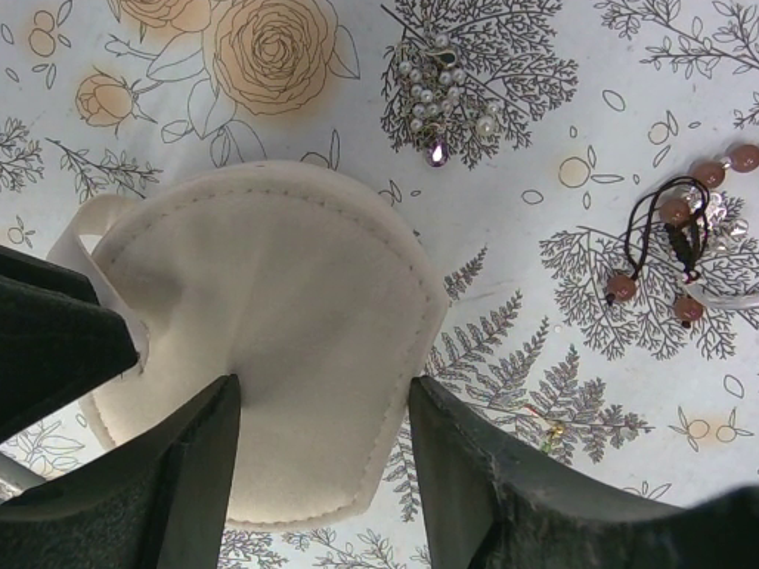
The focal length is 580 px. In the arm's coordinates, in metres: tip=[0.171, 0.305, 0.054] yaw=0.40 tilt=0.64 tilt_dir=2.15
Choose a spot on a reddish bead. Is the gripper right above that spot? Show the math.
Reddish bead: at (744, 157)
Spot straight below the gripper: (325, 387)
Offset right in the picture: about 0.115 m
Offset up in the picture: about 0.058 m
Picture right, in the arm's axes = (cos(yaw), sin(yaw)) = (cos(0.40), sin(0.40)) = (0.921, 0.389)
Picture up, in the arm's axes = (-sin(yaw), cos(yaw)) = (-0.389, 0.921)
Move = offset right * picture right + offset up * picture up = 0.115 * (0.921, 0.389) + 0.058 * (-0.389, 0.921) = (0.083, 0.098) m
New position = tip + move = (0.171, 0.305) + (0.083, 0.098) = (0.254, 0.403) m
Distance to move = sqrt(0.083^2 + 0.098^2) = 0.128 m
Lined up (within 0.02 m)? 0.128 >= 0.02, so no
